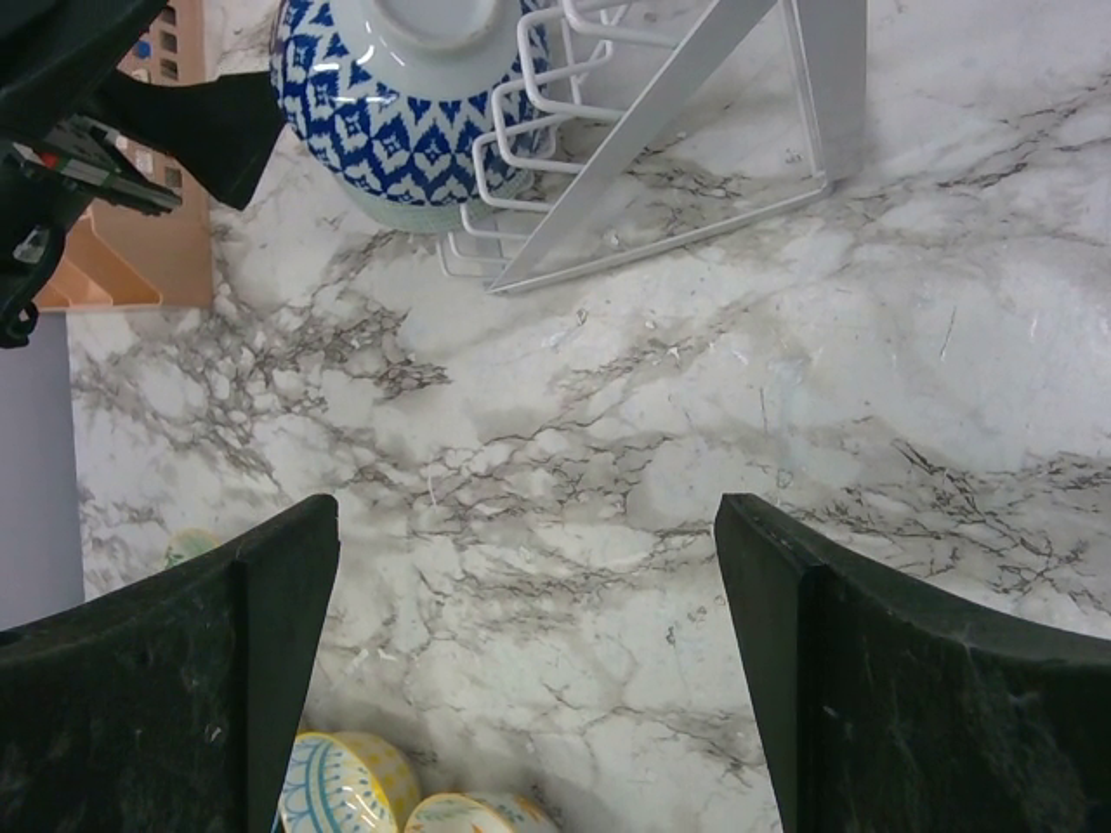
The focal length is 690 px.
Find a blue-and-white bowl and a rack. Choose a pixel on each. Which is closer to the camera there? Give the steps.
Blue-and-white bowl: at (384, 82), depth ≈ 22.2 cm
Rack: at (504, 235), depth ≈ 34.4 cm
Comparison: 22.2 < 34.4
Answer: blue-and-white bowl
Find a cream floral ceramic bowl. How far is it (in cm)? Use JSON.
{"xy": [349, 781], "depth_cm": 50.2}
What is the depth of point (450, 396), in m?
0.43
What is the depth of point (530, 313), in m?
0.39
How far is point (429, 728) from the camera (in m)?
0.47
